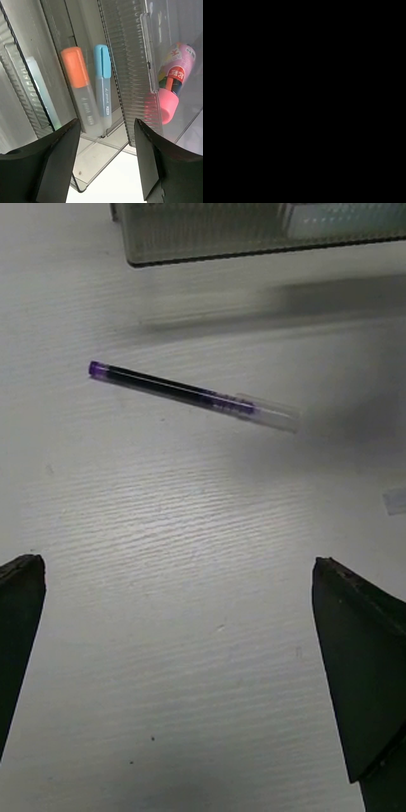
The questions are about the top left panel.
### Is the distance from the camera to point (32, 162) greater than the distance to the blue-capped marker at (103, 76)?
No

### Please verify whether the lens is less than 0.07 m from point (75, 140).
No

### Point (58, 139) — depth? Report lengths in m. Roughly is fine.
Approximately 0.10 m

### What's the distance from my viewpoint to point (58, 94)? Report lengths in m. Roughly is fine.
Approximately 0.26 m

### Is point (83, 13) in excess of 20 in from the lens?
No

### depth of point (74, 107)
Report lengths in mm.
Approximately 285 mm

